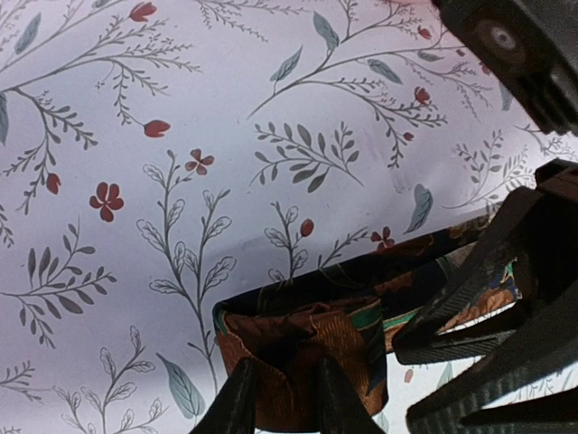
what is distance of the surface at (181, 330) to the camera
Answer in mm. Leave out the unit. 121
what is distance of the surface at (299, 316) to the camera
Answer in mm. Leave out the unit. 93
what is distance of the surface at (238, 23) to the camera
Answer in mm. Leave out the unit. 141
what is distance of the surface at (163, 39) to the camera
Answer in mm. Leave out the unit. 133
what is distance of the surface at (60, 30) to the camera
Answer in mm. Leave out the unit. 122
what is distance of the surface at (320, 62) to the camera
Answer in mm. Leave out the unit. 147
